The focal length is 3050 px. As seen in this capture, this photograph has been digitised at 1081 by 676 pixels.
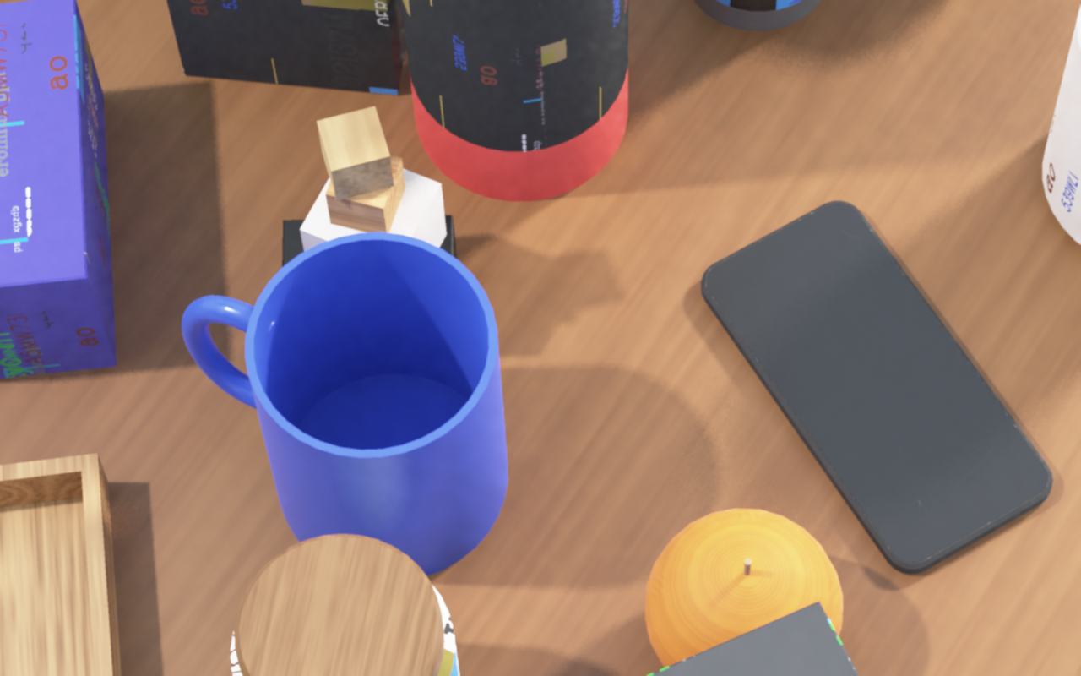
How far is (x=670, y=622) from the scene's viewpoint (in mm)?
1094

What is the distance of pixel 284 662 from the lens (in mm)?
1032

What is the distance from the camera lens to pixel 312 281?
1.112 m

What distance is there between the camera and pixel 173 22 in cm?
122.9

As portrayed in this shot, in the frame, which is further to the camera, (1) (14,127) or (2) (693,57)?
(2) (693,57)

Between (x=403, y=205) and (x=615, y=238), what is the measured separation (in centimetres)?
11.5

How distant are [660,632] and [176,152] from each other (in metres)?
0.304

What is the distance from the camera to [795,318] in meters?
1.199

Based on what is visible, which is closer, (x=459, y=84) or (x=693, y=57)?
(x=459, y=84)

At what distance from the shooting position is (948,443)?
1.173 metres

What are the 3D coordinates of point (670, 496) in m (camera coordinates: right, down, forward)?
(0.050, 0.061, 1.174)

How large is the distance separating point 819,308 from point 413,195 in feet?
0.563

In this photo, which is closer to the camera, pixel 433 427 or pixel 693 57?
pixel 433 427

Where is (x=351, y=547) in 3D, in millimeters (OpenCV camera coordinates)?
(-65, 72, 1051)

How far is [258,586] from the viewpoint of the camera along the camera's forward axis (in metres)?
1.045

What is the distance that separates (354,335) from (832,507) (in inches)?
7.67

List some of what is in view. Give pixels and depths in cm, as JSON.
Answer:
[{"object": "mug", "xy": [372, 384], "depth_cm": 119.5}, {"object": "phone", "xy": [876, 387], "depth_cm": 118.4}]

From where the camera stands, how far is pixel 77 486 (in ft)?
3.829
